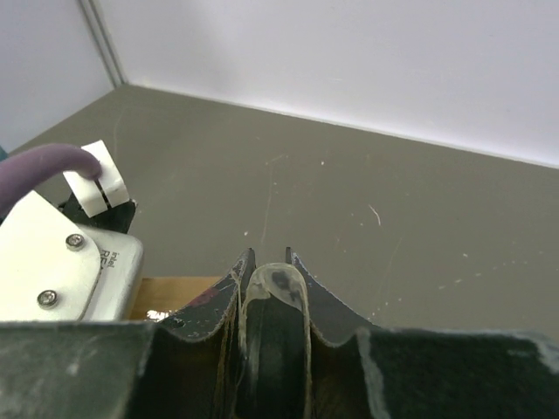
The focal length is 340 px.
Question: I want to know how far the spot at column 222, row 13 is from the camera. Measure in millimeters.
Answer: I'd estimate 632 mm.

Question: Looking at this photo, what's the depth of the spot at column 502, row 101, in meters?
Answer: Roughly 0.524 m.

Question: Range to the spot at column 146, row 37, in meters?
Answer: I'd say 0.745 m.

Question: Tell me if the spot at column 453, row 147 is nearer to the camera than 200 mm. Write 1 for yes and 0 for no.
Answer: 0

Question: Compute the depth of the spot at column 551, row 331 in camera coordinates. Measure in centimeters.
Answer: The depth is 34.9 cm.

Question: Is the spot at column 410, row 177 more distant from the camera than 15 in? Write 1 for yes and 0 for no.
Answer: 1

